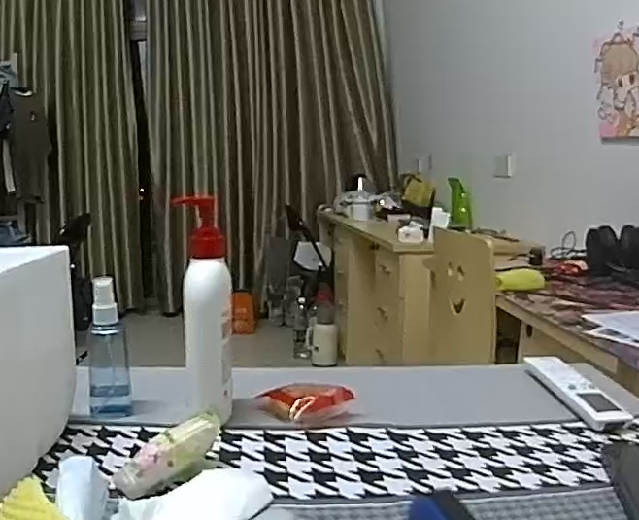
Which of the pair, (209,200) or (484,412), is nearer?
(209,200)

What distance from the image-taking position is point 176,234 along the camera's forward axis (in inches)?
154.64

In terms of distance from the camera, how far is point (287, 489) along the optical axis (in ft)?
1.33

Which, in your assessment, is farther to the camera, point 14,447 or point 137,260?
point 137,260

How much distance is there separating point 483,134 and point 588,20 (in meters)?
0.97

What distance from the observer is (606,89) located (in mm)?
1606

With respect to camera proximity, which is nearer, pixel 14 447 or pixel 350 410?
pixel 14 447

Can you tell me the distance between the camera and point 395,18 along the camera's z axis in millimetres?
3721

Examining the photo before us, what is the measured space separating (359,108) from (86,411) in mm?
3718

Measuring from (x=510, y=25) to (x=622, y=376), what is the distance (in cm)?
183.7

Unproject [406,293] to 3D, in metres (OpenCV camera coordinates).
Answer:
(0.294, 0.105, 1.986)

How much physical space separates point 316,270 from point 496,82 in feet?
4.93

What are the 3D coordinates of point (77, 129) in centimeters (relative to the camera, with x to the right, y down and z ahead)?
(-160.6, -92.0, 376.2)

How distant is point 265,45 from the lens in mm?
3879

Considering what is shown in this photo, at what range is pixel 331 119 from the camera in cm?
401.7

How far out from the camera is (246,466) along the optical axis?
0.44 metres

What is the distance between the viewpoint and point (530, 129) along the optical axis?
6.986ft

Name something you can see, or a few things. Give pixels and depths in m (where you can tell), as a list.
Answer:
- white cloth (201, 514)
- small packet (167, 453): 0.387 m
- spray bottle (109, 354): 0.510 m
